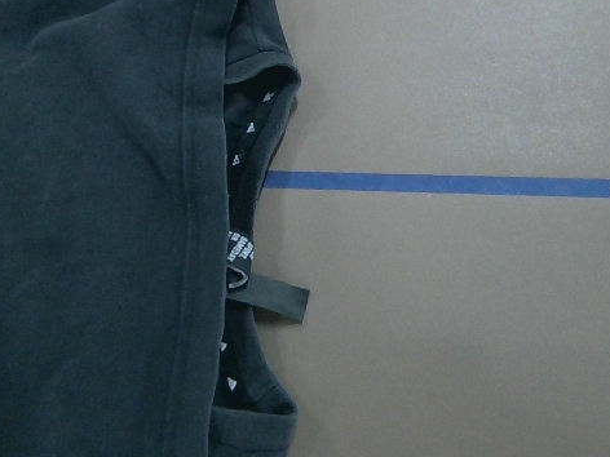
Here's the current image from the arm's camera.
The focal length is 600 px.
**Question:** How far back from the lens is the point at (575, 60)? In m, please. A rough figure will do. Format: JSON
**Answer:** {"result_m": 0.31}

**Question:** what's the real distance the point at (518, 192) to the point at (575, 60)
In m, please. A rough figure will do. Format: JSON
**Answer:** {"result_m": 0.09}

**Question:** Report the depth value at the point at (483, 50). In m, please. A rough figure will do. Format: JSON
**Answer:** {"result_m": 0.32}

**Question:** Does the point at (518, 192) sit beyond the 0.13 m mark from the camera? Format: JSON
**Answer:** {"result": true}

